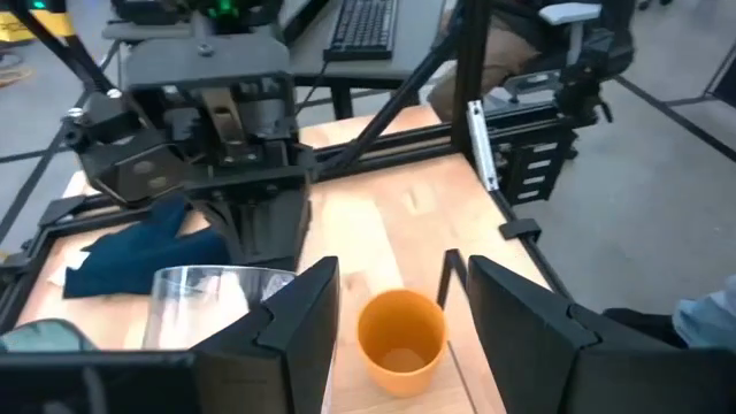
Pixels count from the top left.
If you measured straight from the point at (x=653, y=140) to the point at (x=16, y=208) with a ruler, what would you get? 3.50 metres.
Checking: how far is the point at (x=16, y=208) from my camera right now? 2.03 metres.
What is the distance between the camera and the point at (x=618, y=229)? 1.60 metres.
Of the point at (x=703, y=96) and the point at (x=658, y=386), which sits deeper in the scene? The point at (x=703, y=96).
